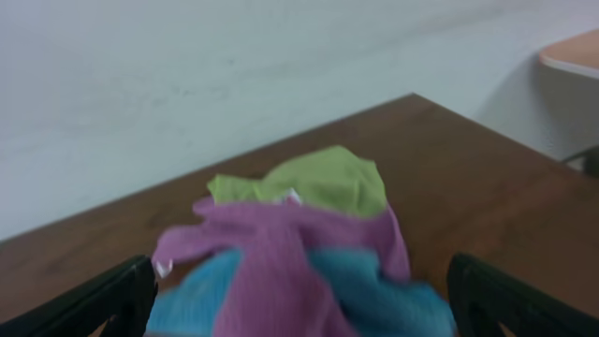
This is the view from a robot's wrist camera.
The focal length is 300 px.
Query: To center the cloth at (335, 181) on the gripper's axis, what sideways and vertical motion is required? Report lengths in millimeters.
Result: It's 46 millimeters to the right and 101 millimeters down.
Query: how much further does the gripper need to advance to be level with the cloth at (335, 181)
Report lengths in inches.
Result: Close to 10.4 inches.
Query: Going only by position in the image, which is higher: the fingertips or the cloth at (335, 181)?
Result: In the image, the cloth at (335, 181) appears higher than the fingertips.
